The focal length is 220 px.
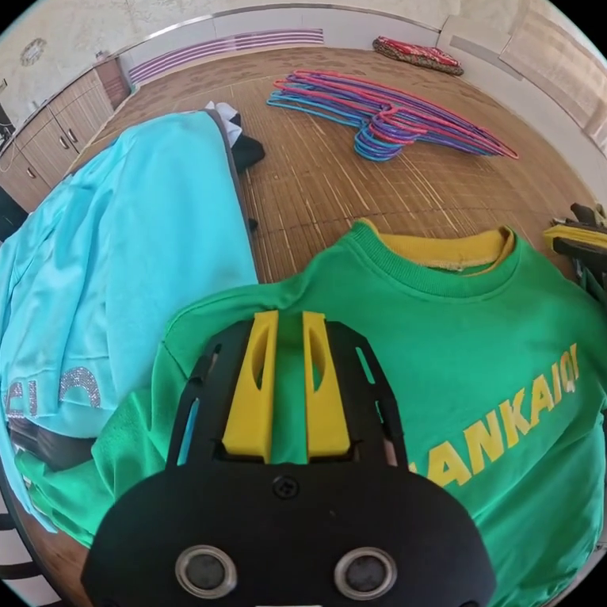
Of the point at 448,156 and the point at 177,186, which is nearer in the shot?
the point at 177,186

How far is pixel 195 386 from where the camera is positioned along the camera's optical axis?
0.08m

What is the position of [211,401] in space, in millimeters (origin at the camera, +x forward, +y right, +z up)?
(71, -32, -35)

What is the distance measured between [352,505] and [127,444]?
0.15 metres

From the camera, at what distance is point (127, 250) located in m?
0.17

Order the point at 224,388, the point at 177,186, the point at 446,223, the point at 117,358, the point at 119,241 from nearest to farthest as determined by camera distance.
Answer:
the point at 224,388 → the point at 117,358 → the point at 119,241 → the point at 177,186 → the point at 446,223

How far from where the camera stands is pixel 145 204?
186 millimetres

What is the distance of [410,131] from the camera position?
238 millimetres

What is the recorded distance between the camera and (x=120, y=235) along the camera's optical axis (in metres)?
0.17

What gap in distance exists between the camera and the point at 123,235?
6.83 inches

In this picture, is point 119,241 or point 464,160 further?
point 464,160

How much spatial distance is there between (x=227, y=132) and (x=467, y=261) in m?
0.36

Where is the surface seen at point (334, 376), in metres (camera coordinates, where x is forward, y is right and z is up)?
(0.083, 0.012, -0.028)

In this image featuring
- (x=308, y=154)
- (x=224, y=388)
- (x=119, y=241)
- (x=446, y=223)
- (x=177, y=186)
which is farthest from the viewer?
(x=308, y=154)

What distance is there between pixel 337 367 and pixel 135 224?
0.23 meters

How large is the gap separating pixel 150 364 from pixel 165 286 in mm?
68

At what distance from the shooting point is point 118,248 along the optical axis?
17.0cm

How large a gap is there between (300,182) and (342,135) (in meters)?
0.18

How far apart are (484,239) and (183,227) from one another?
0.34 meters

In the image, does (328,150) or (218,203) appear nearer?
(218,203)

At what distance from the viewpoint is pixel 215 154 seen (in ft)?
0.75

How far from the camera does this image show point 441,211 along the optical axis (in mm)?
274

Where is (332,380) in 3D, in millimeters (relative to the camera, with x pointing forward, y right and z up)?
(82, 11, -29)
